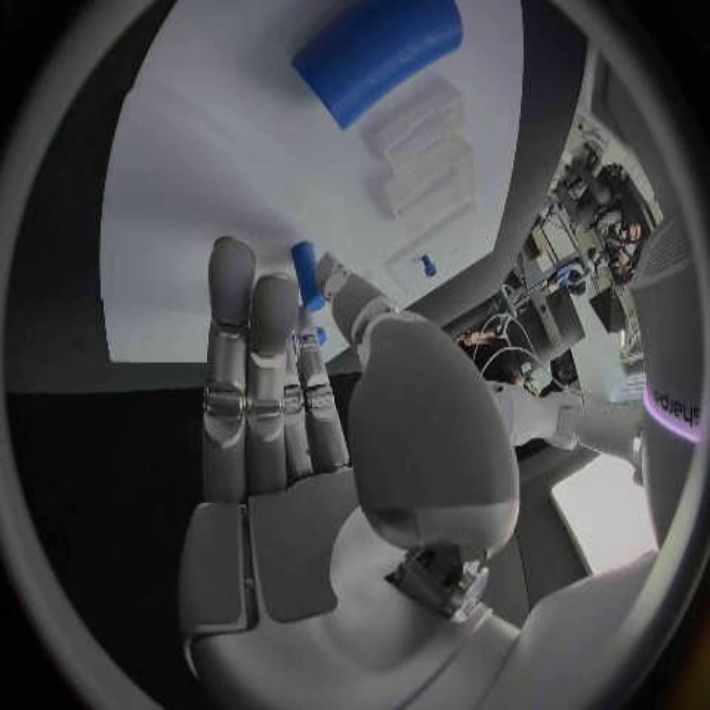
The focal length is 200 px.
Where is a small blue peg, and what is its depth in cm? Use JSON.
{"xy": [306, 274], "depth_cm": 12.3}
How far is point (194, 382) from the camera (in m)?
0.28
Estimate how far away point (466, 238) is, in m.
0.22
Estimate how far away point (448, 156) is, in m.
0.11
